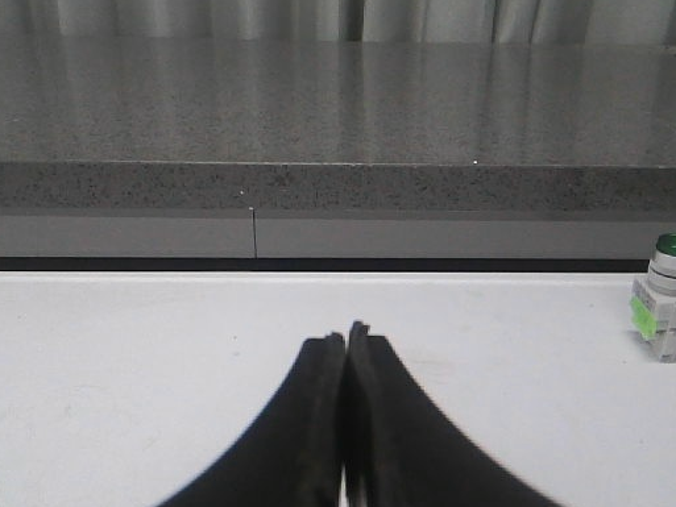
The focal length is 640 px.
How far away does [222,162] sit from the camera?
497 mm

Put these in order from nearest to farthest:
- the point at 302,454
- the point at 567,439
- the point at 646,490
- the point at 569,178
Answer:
the point at 302,454
the point at 646,490
the point at 567,439
the point at 569,178

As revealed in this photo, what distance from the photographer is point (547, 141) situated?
554 millimetres

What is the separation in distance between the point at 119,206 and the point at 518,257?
32.8 centimetres

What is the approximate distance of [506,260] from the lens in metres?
0.545

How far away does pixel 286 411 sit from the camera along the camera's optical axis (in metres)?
0.096

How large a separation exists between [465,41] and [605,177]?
642mm

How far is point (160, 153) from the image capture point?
1.689 ft

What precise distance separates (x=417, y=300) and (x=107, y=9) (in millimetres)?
837

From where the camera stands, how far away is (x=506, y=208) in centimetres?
51.1

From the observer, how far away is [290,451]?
3.23 inches

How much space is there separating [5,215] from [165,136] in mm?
140

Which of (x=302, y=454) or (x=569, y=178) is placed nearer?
(x=302, y=454)

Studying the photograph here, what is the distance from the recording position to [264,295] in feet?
1.666

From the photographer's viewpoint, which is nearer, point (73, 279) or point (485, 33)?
point (73, 279)

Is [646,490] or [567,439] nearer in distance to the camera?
[646,490]

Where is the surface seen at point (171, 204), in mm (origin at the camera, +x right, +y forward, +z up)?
(-131, 511, 39)

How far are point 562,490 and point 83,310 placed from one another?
0.347 m

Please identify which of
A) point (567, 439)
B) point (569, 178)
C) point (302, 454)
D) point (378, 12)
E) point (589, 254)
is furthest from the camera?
point (378, 12)

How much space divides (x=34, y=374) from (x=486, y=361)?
0.957 feet

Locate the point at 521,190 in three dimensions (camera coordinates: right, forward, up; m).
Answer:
(0.143, 0.503, 0.049)

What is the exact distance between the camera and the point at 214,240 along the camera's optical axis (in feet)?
1.757

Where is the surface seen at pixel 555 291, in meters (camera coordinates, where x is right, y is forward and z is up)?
(0.172, 0.513, -0.030)
